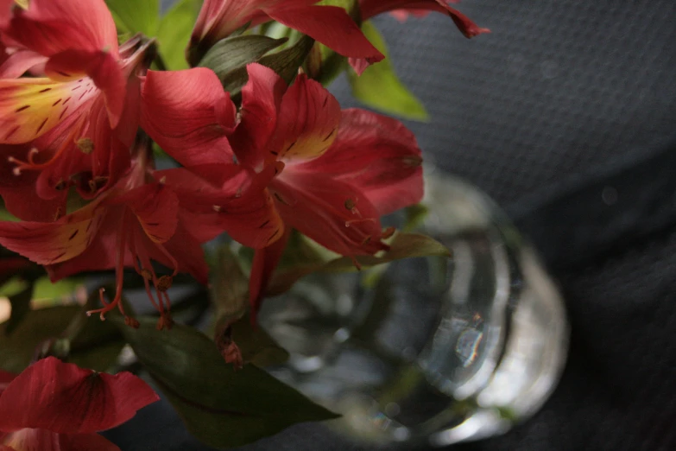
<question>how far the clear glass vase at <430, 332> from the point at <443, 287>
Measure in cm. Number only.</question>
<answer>1.7</answer>
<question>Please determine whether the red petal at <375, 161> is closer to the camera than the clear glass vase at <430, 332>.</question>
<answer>Yes.</answer>
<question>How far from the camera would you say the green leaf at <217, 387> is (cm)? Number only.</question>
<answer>25.4</answer>
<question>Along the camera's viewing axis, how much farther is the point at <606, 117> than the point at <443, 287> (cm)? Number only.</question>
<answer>8.3</answer>
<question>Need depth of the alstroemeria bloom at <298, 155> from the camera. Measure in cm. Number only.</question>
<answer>24.0</answer>
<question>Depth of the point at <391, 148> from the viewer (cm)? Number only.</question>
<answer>24.7</answer>
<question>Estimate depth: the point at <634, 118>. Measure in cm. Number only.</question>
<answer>46.8</answer>
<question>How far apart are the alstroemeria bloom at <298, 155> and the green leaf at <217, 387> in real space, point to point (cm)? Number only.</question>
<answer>6.0</answer>
